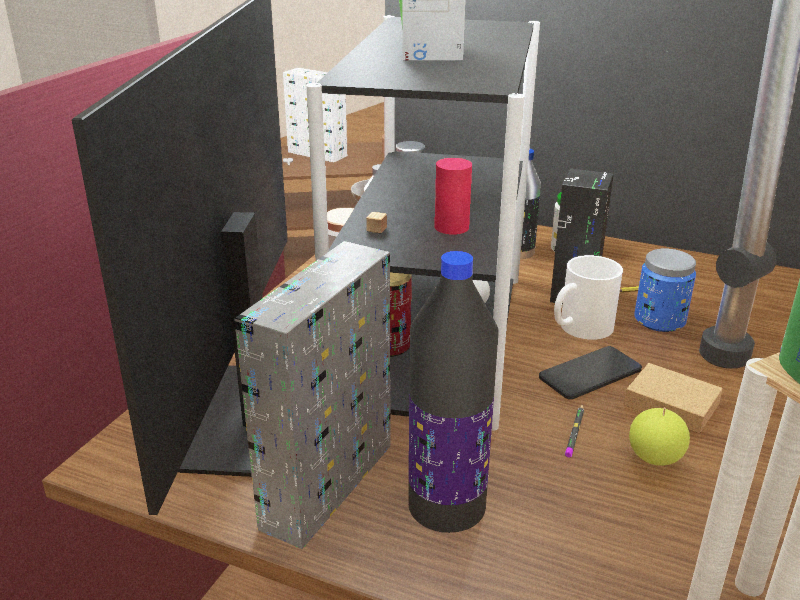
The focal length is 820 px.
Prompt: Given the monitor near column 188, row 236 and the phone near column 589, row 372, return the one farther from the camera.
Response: That's the phone.

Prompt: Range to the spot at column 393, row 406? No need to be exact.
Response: Approximately 107 centimetres.

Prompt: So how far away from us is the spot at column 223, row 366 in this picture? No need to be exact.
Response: That's 94 centimetres.

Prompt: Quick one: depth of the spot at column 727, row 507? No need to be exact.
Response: I'd say 71 centimetres.

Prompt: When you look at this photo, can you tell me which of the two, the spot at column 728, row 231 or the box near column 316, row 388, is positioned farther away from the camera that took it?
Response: Farther: the spot at column 728, row 231

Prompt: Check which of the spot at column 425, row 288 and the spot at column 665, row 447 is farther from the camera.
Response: The spot at column 425, row 288 is deeper.

